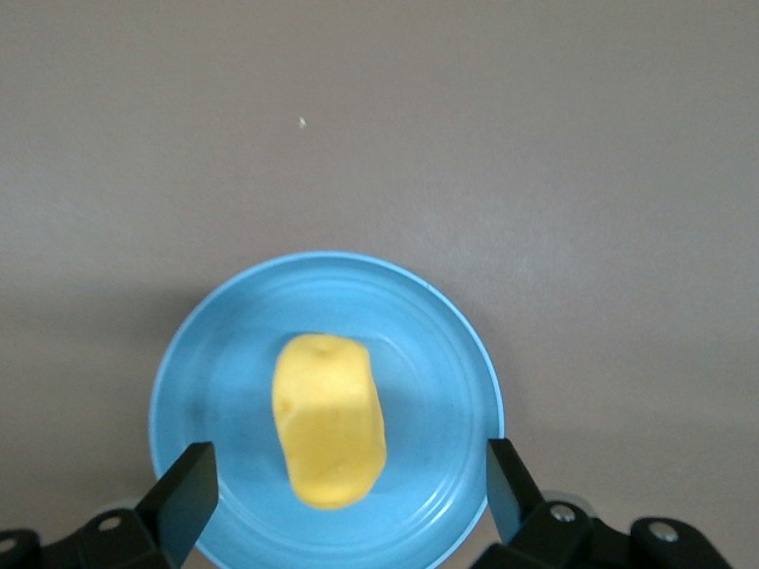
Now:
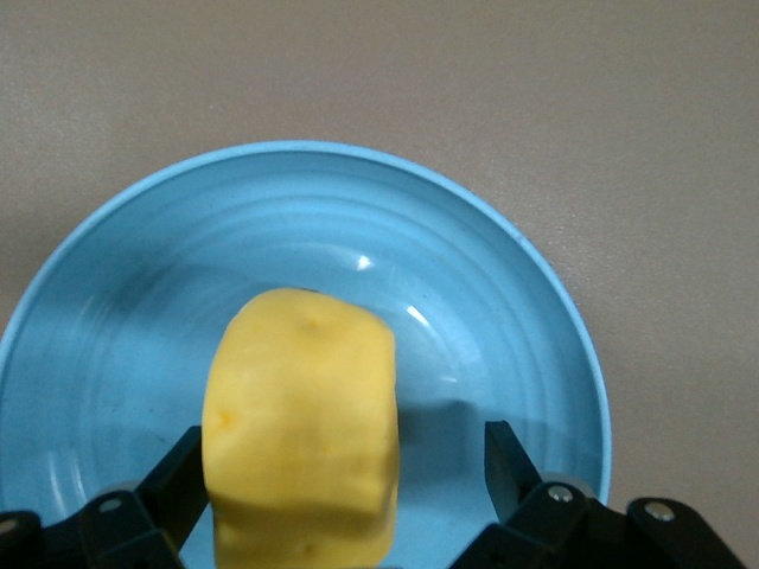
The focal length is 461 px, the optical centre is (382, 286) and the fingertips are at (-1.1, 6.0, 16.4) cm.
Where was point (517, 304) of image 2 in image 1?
[438, 321]
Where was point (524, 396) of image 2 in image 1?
[455, 376]
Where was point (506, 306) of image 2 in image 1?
[433, 323]
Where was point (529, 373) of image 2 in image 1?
[454, 361]
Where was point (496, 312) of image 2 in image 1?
[428, 327]
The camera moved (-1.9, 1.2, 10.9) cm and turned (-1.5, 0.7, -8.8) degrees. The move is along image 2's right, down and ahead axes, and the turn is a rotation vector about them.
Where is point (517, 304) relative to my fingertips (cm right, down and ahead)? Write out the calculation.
Same point in image 1: (438, 321)
Lens distortion: small
Without the rotation = (438, 321) rotated by (1.5, -0.7, 8.8) degrees = (427, 317)
Parallax in x = 427 − 517 = -90 px
Pixels from centre = 427 − 382 = 45 px
Depth = (focal length × move right − pixels from centre × move ahead) / parallax = (461 × (-1.9) − 45 × 10.9) / (-90) = (-875.9 − 490.5) / (-90) = -1366.4 / (-90) = 15.2 cm
Right of the camera = (x − centre x) × depth / focal length = (517 − 382) × 15.2 / 461 = 4.5 cm
Down from the camera = (y − centre y) × depth / focal length = (304 − 286) × 15.2 / 461 = 0.6 cm
From the fingertips = (right, down, depth) − fingertips = (4.5, 0.6, 15.2) − (-1.1, 6.0, 16.4) = (5.6, -5.4, -1.2) cm
Between the fingers? no
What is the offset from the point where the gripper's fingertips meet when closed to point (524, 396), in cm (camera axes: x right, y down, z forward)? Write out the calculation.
Same point in image 1: (455, 376)
Lens distortion: small
Without the rotation = (455, 376) rotated by (1.5, -0.7, 8.8) degrees = (435, 373)
Parallax in x = 435 − 524 = -89 px
Pixels from centre = 435 − 382 = 53 px
Depth = (focal length × move right − pixels from centre × move ahead) / parallax = (461 × (-1.9) − 53 × 10.9) / (-89) = (-875.9 − 577.7) / (-89) = -1453.6 / (-89) = 16.3 cm
Right of the camera = (x − centre x) × depth / focal length = (524 − 382) × 16.3 / 461 = 5.0 cm
Down from the camera = (y − centre y) × depth / focal length = (396 − 286) × 16.3 / 461 = 3.9 cm
From the fingertips = (right, down, depth) − fingertips = (5.0, 3.9, 16.3) − (-1.1, 6.0, 16.4) = (6.1, -2.1, -0.1) cm
Between the fingers? no
